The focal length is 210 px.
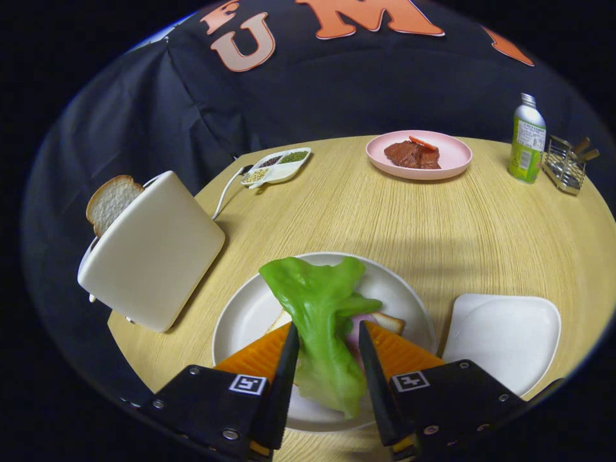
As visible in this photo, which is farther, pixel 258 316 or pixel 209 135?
pixel 209 135

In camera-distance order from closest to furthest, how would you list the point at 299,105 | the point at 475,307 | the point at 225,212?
1. the point at 475,307
2. the point at 225,212
3. the point at 299,105

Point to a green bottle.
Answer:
[527,138]

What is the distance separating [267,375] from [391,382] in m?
0.056

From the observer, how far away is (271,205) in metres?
0.390

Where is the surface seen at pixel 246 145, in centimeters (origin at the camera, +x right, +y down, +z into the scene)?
(-30.8, -47.3, 91.9)

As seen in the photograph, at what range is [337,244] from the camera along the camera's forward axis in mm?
260

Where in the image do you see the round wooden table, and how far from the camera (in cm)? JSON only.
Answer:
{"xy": [411, 218], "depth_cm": 25.0}

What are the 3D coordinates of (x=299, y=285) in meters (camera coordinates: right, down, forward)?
(-0.006, 0.045, 0.150)

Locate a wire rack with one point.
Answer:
(565,165)

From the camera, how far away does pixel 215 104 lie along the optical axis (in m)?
0.738

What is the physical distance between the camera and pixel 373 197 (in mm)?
306

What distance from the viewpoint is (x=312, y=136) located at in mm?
726

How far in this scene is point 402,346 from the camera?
0.093 meters

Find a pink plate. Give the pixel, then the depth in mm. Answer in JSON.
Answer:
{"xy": [450, 157], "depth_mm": 309}

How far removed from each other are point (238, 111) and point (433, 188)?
0.896 meters

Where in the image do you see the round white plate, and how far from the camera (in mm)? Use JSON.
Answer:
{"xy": [244, 314], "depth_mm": 195}

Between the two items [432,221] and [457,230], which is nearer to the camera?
[457,230]

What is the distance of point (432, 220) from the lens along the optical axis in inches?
9.24

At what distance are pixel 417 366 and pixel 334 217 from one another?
252 mm

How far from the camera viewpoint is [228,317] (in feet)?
0.607

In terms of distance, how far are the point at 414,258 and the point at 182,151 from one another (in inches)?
40.58

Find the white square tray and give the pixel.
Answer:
[505,337]
